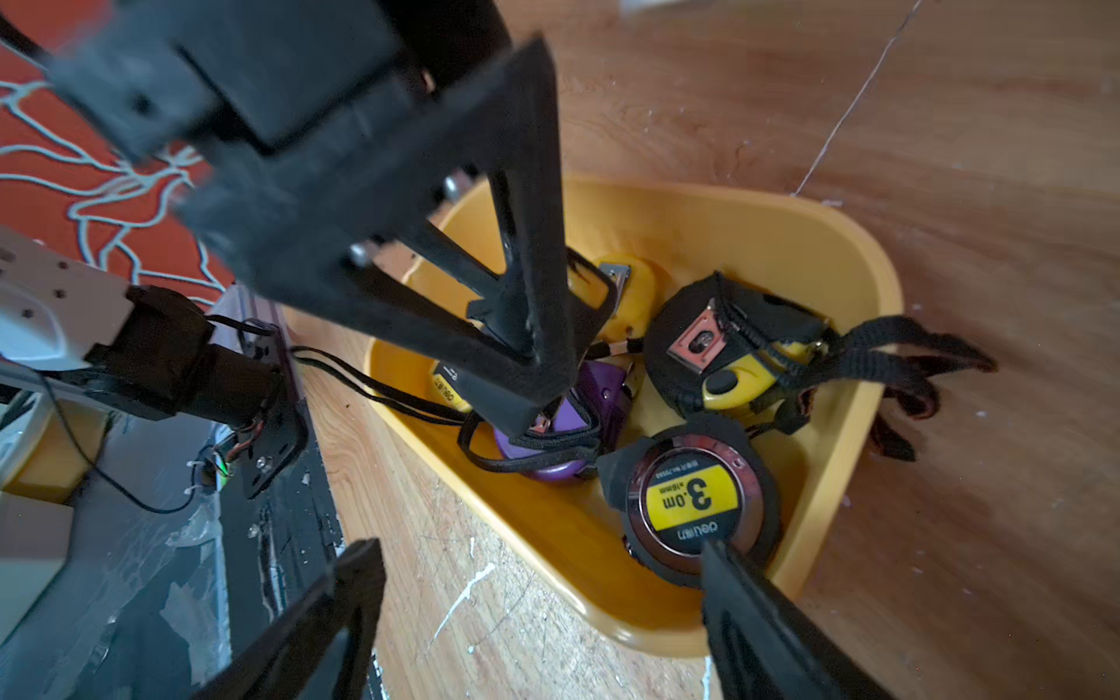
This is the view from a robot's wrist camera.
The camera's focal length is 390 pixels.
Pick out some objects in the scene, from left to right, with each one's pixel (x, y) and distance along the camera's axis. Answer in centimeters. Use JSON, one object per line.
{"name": "purple tape measure", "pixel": [601, 385], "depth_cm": 19.8}
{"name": "yellow tape measure", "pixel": [634, 279], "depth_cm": 22.4}
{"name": "black tape measure", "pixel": [677, 489], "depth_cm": 15.1}
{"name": "black tape measure", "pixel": [720, 342], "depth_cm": 17.4}

